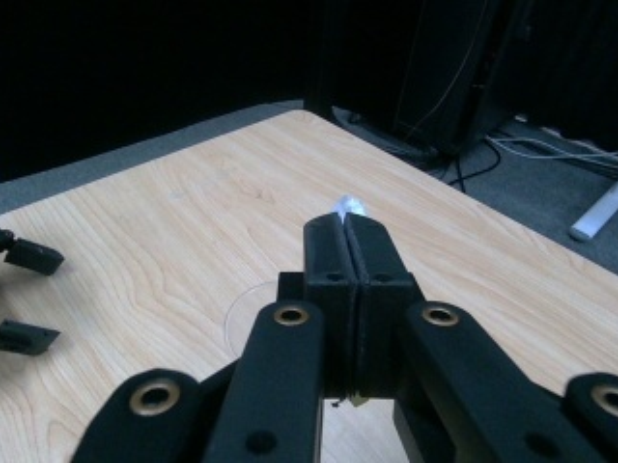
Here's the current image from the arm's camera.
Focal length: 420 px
What depth does the camera see the spot at x=340, y=33 at? I need it in m. -> Approximately 1.609 metres
What's farther from the viewpoint: the spot at x=122, y=286 or the spot at x=304, y=180? -> The spot at x=304, y=180
Hey, which is nearer the camera, the spot at x=89, y=344 or the spot at x=261, y=74? -> The spot at x=89, y=344
Find the depth of the spot at x=58, y=284. I need it in m. -> Approximately 0.364 metres
In three-dimensional space, how far apart are the spot at x=304, y=180 and the spot at x=340, y=33? I need it in m. -> Approximately 1.301 metres
How far apart, point to point, are the spot at x=89, y=344 and the spot at x=261, y=74? I need it in m. -> Approximately 1.690 metres
